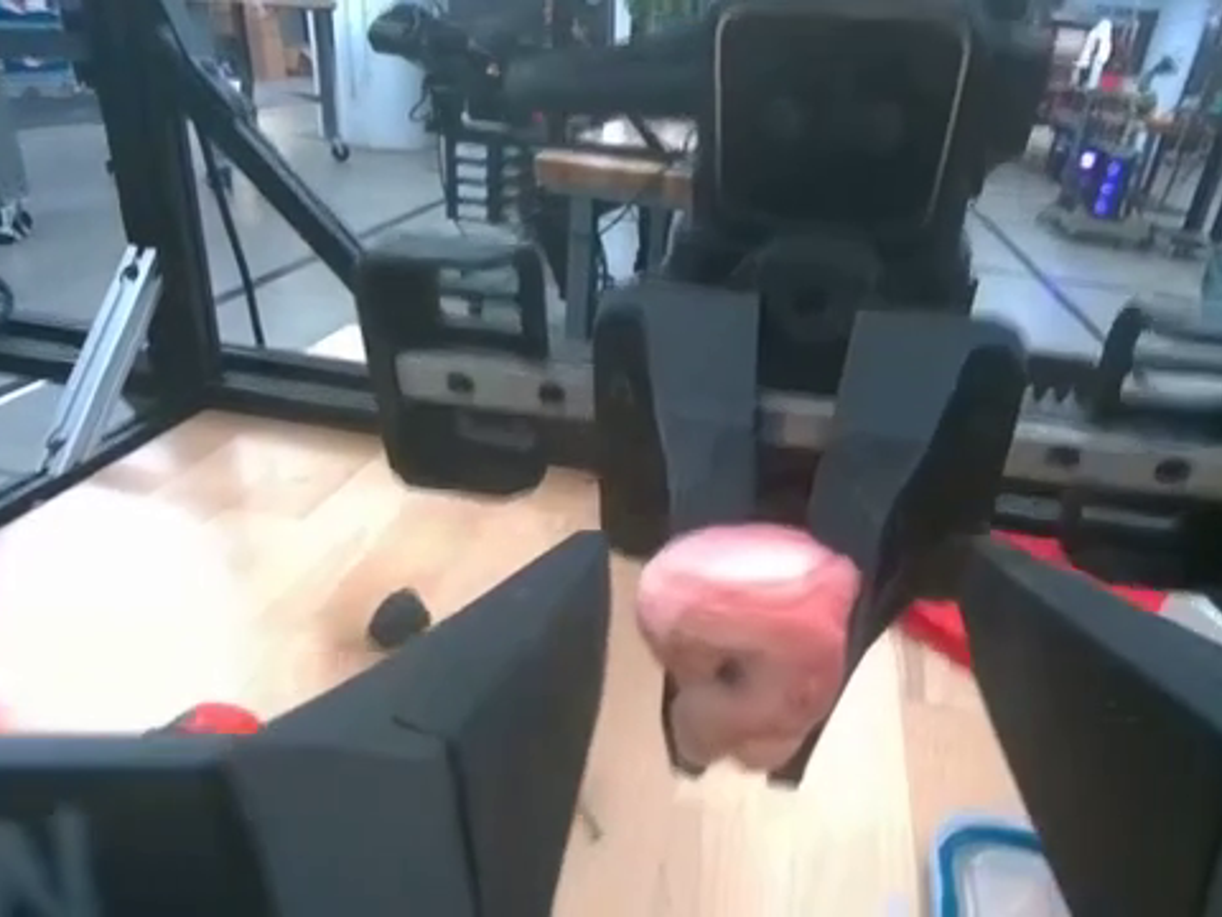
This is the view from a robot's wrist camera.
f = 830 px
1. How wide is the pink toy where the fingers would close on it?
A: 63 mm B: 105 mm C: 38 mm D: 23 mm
D
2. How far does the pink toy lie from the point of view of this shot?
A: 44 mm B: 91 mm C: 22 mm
B
